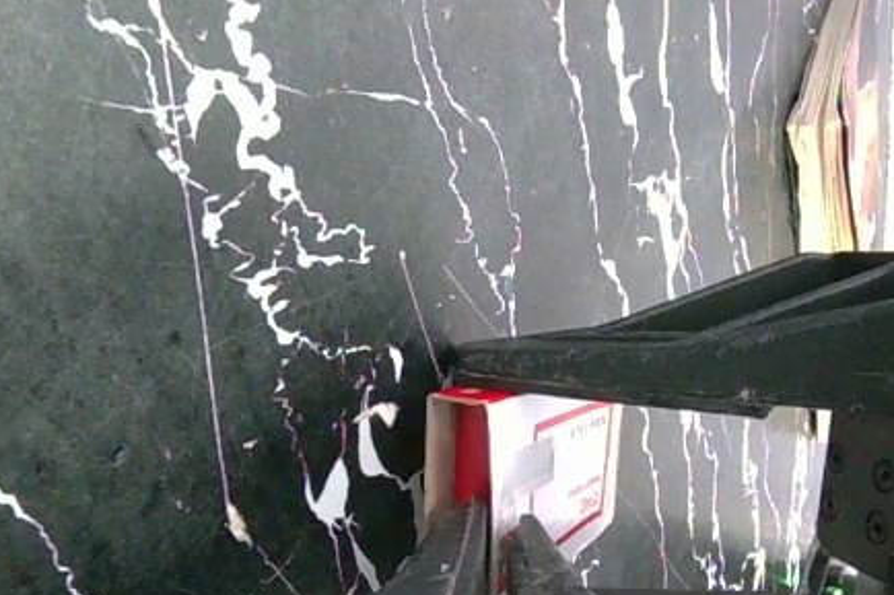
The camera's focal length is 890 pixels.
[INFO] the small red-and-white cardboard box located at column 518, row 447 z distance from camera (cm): 16
